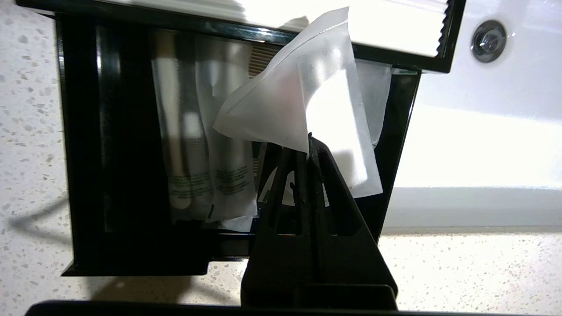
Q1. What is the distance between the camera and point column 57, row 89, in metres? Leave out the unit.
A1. 0.190

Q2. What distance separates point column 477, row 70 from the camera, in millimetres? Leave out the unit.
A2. 386

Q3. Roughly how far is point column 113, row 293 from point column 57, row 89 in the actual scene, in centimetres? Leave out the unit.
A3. 16.2

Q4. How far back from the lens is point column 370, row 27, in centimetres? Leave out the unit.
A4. 16.0

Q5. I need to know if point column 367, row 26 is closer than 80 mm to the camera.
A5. no

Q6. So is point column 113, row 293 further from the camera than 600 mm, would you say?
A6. no

